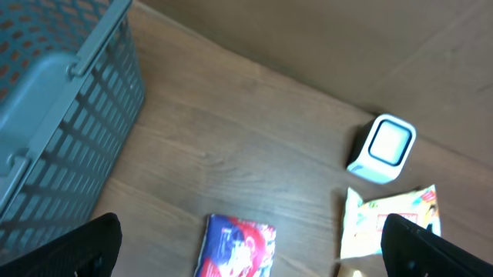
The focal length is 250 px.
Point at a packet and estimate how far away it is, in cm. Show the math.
Location: (239, 245)
Edge pixels: (202, 244), (273, 257)
Size in the image = sqrt((273 - 202)^2 + (257 - 244)^2) = 72 px
Actual size ≈ 12.3 cm
Depth = focal length * actual size / size in the image = 250 * 12.3 / 72 = 42.7 cm
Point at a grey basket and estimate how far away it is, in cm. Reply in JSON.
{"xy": [72, 85], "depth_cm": 25.5}
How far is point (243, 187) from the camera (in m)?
0.514
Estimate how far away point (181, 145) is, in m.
0.525
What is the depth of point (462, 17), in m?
0.343
